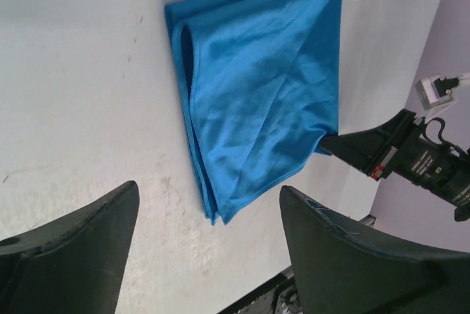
In the pointing direction, the distance still to close between the jaws and the cloth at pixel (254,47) is 191 millimetres.
Relative to the gripper, the cloth is on the right.
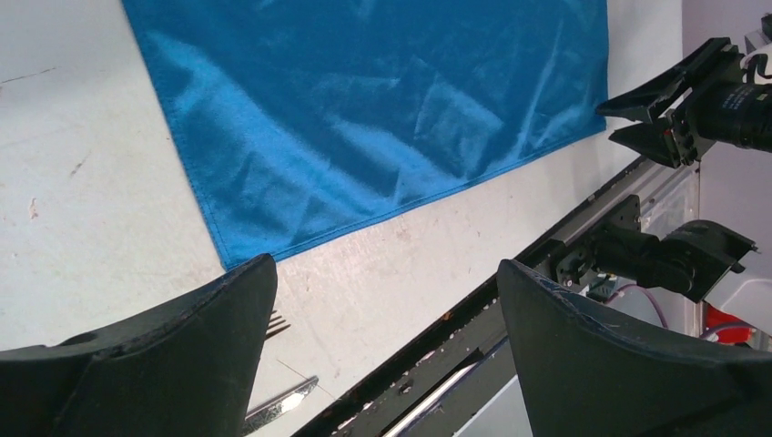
In the pointing direction, the distance still to close between the jaws and the cloth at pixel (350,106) is 182 millimetres.
Relative to the gripper, the cloth is on the left.
